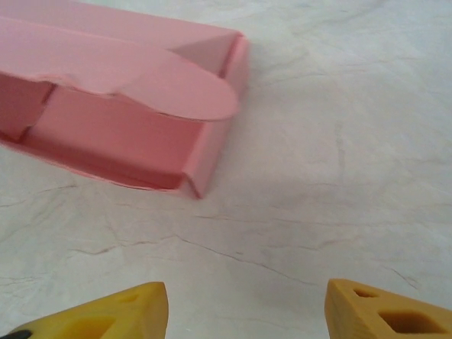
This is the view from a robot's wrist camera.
the light-pink thin card box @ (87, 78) forward separation from the fingertips along the gripper's pointing direction = 27mm.
sideways alignment to the light-pink thin card box = 48mm to the left.
Fingers up or down in cam image for the light-pink thin card box = Up.
